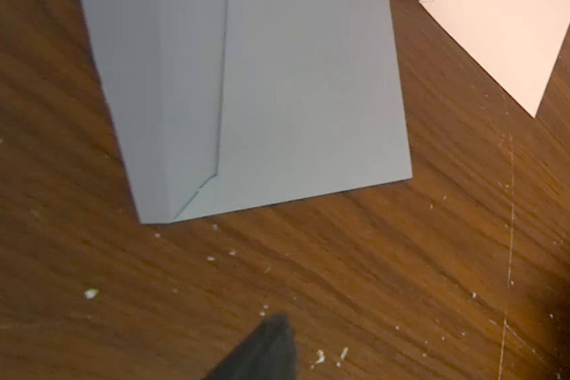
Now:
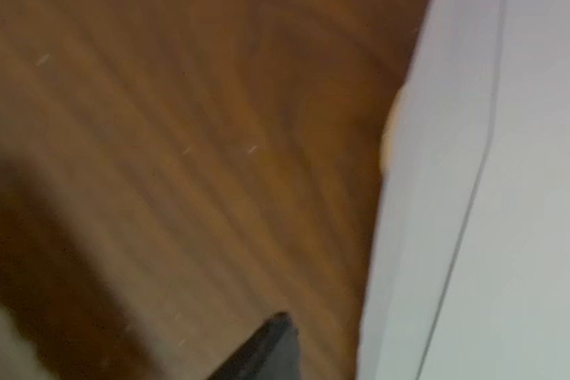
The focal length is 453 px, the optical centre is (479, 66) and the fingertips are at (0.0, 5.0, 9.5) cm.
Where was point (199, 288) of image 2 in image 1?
out of view
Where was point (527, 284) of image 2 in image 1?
[314, 77]
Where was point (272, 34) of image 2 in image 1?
out of view
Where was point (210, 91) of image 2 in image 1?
out of view
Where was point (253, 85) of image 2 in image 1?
out of view
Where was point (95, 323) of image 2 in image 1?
out of view
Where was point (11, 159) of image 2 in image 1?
out of view
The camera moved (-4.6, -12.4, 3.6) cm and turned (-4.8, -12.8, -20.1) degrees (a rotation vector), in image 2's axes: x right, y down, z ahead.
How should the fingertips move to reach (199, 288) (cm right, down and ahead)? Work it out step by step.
In image 1: out of view, so can't triangulate
Estimated depth ≈ 14.1 cm
Right of the camera ≈ -8.7 cm
Down from the camera ≈ 6.4 cm
From the fingertips = (right, down, depth) - fingertips = (-8.7, 6.4, 14.1) - (0.0, 5.0, 9.5) = (-8.7, 1.4, 4.6) cm
If I closed now, would that point be between the fingertips? no
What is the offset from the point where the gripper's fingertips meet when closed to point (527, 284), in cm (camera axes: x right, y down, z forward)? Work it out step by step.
In image 1: (314, 77)
Lens distortion: small
With the camera's turn undone = (314, 77) rotated by (4.8, 12.8, 20.1) degrees = (431, 2)
Parallax in y = 2 - 284 = -282 px
Pixels from centre = 2 - 66 = -64 px
Depth = (focal length * move down - pixels from centre * move ahead) / parallax = (453 * (-12.4) - (-64) * 3.6) / (-282) = (-5617.2 - (-230.4)) / (-282) = -5386.8 / (-282) = 19.1 cm
Right of the camera ≈ 2.0 cm
Down from the camera ≈ 8.5 cm
From the fingertips = (right, down, depth) - fingertips = (2.0, 8.5, 19.1) - (0.0, 5.0, 9.5) = (2.0, 3.5, 9.6) cm
If I closed now, would that point be between the fingertips? no
